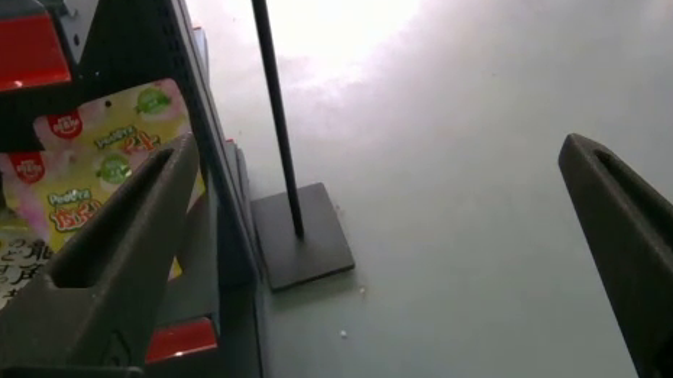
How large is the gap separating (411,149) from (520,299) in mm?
549

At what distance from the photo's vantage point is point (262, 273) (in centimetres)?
118.6

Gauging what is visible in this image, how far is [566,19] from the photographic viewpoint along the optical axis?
200.8cm

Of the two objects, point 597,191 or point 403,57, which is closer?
point 597,191

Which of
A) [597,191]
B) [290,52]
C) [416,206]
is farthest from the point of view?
[290,52]

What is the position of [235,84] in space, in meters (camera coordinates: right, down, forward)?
(-0.353, -0.365, 1.659)

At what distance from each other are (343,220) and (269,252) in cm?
24.0

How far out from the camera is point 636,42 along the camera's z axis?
6.314 ft

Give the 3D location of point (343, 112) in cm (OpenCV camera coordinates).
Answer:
(2.7, -25.7, 159.4)

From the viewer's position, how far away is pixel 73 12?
298mm

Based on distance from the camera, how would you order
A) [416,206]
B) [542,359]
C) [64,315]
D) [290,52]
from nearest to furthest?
[64,315] → [542,359] → [416,206] → [290,52]

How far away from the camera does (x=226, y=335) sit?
1.010 metres

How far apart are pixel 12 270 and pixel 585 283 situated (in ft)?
4.126

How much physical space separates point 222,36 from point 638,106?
5.137ft

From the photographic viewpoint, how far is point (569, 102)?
5.544 ft

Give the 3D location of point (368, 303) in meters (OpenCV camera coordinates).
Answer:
(0.081, 0.283, 1.194)

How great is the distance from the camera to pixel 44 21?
28.0 centimetres

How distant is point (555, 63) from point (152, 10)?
166.2 centimetres

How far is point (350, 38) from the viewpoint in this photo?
1842mm

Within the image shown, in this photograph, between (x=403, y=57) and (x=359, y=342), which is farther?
(x=403, y=57)

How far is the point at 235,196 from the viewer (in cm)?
94.9

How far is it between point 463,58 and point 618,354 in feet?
3.713

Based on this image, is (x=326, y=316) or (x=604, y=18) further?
(x=604, y=18)
